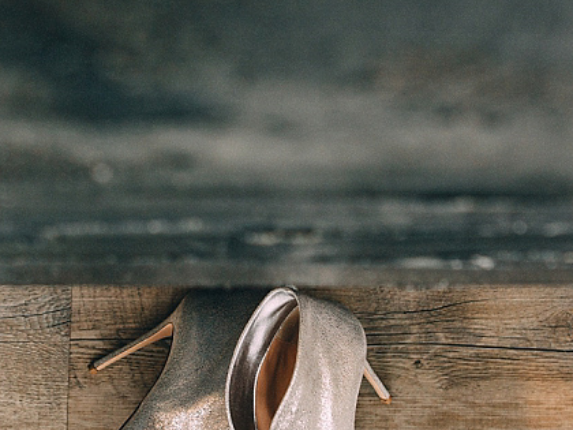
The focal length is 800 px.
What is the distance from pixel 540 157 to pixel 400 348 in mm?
645

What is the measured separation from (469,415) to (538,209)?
2.12ft

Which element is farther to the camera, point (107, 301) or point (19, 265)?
point (107, 301)

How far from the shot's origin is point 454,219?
304 millimetres

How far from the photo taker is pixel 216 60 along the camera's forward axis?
0.24 m

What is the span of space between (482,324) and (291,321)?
231 millimetres

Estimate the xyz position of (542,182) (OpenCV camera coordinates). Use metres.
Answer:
(0.09, -0.01, 0.28)

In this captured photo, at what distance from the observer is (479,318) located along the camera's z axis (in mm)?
901

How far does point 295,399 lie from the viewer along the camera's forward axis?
714mm

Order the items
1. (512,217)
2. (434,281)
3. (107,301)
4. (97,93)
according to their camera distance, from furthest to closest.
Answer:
(107,301) → (434,281) → (512,217) → (97,93)

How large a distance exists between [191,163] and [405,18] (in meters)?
0.09

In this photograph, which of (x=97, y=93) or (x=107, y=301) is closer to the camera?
(x=97, y=93)

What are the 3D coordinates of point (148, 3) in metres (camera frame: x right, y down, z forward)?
(-0.04, -0.06, 0.23)

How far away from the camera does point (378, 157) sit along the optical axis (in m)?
0.27

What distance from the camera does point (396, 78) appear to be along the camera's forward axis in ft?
0.80

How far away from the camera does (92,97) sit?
0.81 ft

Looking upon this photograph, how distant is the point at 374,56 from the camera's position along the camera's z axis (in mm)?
239

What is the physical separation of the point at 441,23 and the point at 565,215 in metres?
0.11

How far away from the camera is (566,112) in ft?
0.84

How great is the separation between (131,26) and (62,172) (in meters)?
0.07

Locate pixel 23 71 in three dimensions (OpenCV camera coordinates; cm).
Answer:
(-8, -4, 24)

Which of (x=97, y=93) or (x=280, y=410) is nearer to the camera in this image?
(x=97, y=93)

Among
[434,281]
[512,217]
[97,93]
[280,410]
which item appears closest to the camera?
[97,93]
